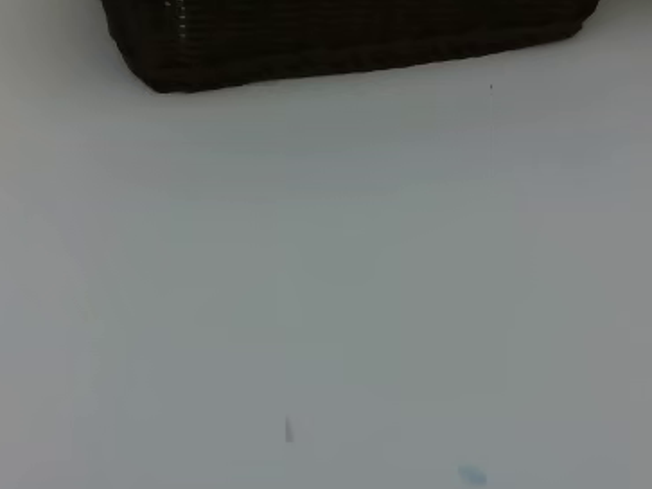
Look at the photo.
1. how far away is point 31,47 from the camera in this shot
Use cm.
61.8 cm
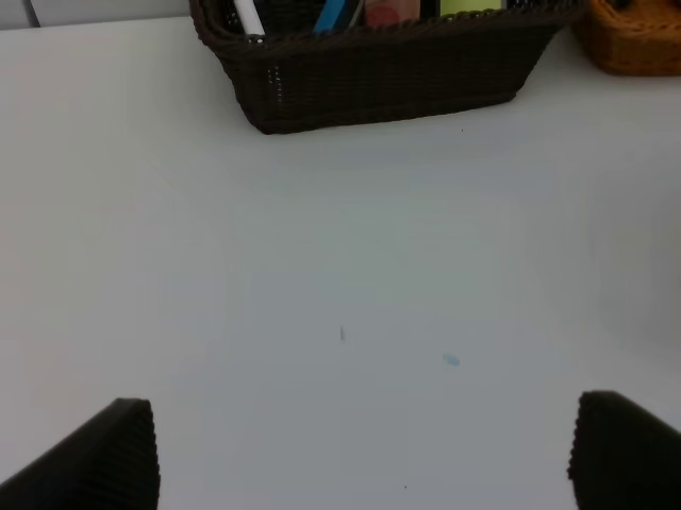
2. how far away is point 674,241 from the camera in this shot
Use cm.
52.8 cm
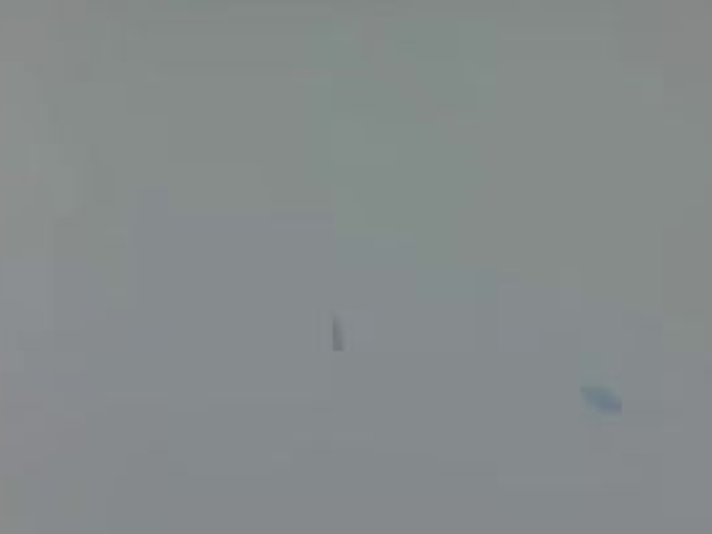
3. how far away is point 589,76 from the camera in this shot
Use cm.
52.8 cm
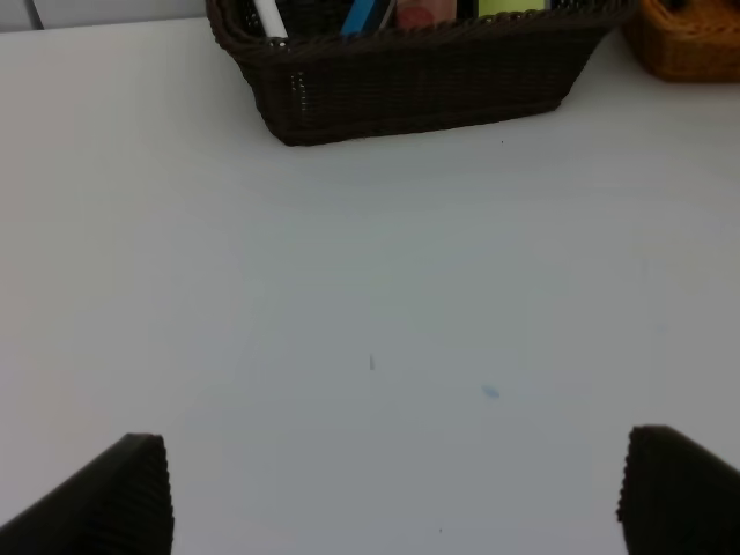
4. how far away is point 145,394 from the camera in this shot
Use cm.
43.9 cm
